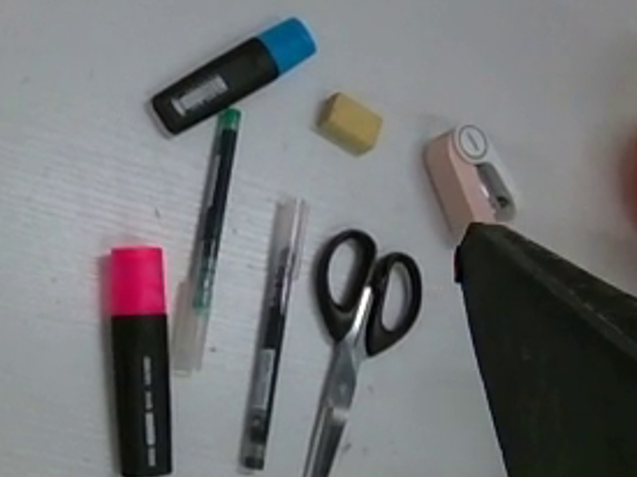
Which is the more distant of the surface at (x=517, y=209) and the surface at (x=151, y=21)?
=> surface at (x=517, y=209)
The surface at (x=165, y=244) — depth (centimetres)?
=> 45
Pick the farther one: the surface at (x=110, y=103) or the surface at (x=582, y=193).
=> surface at (x=582, y=193)
